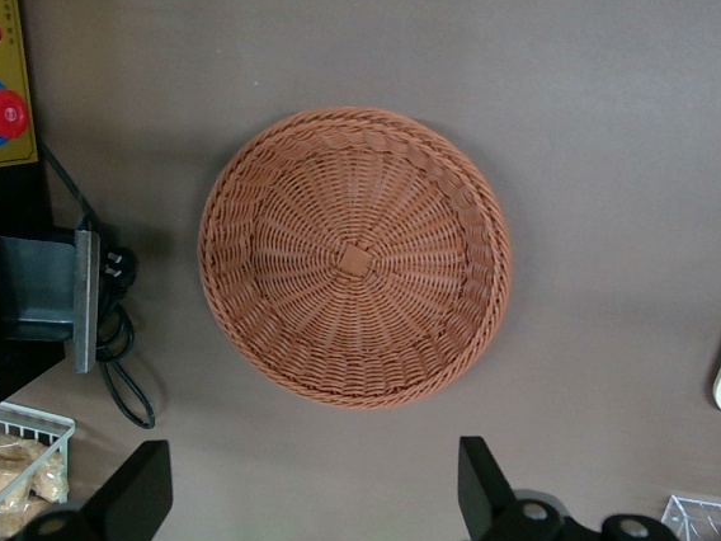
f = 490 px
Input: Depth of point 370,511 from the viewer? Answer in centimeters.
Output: 62.0 centimetres
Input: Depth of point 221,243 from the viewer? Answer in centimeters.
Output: 47.9 centimetres
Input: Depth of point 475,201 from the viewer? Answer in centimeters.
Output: 41.8 centimetres
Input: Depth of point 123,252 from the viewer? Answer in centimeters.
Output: 53.4 centimetres
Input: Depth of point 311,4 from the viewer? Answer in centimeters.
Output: 44.2 centimetres
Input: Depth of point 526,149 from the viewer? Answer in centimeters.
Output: 45.3 centimetres
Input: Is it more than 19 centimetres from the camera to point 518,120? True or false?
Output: true
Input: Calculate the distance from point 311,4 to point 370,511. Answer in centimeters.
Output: 57.4 centimetres
